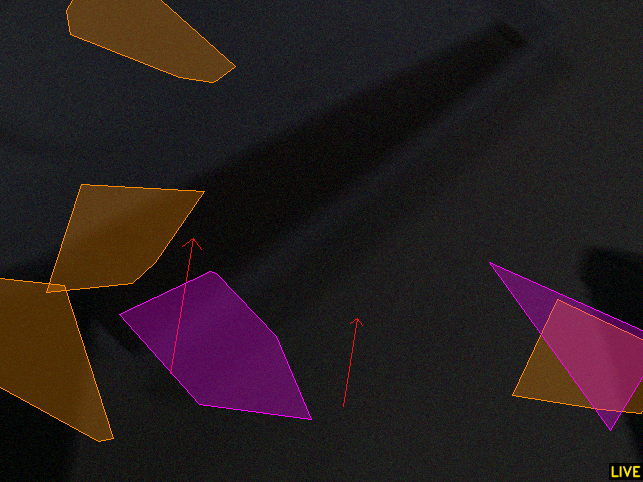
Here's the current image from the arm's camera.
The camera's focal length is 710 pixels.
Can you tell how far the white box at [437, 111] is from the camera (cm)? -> approx. 21.4 cm
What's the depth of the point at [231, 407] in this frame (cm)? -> approx. 16.2 cm
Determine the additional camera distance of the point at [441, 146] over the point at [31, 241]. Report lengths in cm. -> approx. 6.6 cm
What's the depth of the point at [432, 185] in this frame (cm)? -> approx. 19.5 cm
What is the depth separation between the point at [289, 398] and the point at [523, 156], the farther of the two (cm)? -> approx. 3.8 cm
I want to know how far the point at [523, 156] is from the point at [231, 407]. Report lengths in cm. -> approx. 10.8 cm
